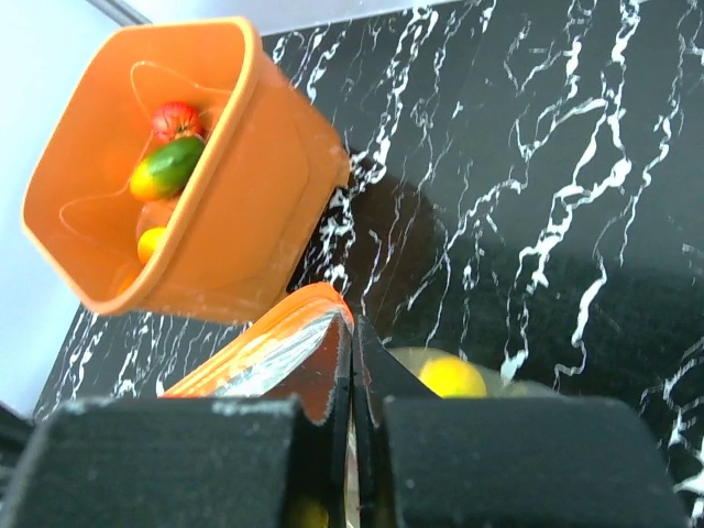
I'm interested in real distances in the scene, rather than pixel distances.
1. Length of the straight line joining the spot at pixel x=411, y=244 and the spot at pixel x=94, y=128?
47.3 cm.
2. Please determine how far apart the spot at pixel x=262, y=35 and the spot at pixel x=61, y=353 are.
62.4 cm.
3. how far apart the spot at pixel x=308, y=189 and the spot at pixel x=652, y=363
30.6 cm.
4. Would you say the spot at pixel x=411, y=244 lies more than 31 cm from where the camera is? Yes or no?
Yes.
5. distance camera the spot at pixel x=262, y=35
65.5 cm.
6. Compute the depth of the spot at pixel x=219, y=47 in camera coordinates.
42.2 cm.
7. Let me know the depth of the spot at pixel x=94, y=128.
57.4 cm.
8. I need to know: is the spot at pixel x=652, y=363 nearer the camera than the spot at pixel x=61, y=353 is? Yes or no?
Yes.
